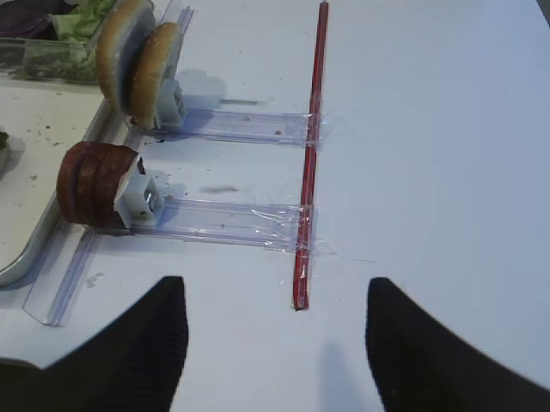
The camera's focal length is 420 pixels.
What is the projected distance from the fingertips to the red rod along the approach direction?
[a] 25.6 cm [b] 15.4 cm
Answer: [b]
do i go right to grab the red rod?
[a] No [b] Yes
Answer: [b]
